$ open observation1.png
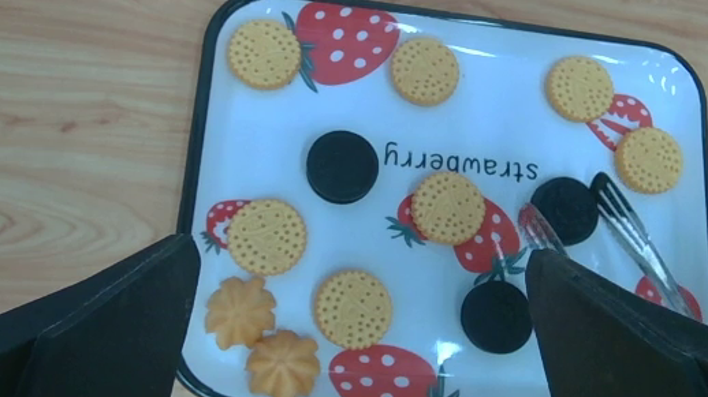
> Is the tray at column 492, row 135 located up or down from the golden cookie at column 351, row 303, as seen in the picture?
Up
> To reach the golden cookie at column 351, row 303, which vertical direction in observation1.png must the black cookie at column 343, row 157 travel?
Down
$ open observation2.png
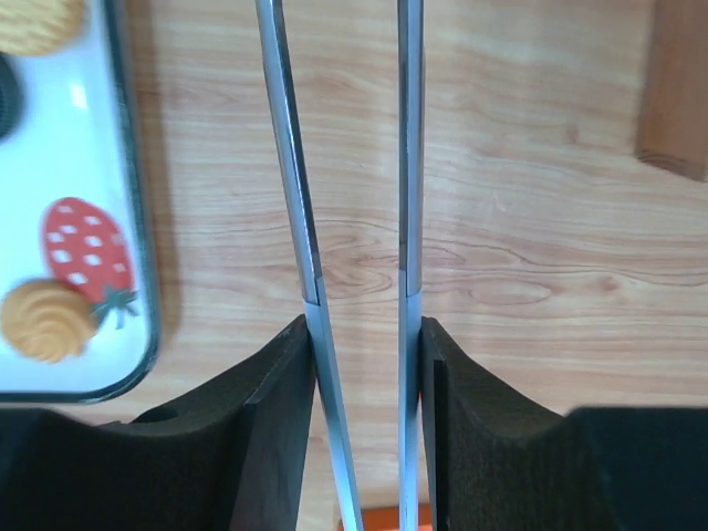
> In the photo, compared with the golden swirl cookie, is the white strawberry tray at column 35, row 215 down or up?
Up
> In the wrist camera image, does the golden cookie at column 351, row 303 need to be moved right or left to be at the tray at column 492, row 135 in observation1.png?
Right
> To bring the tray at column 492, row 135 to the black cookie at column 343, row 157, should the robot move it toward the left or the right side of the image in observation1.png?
Left
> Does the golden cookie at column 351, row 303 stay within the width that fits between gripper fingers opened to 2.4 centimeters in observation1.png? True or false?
False
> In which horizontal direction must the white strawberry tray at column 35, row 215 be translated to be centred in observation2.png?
Right
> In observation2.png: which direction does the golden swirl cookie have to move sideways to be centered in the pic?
Right
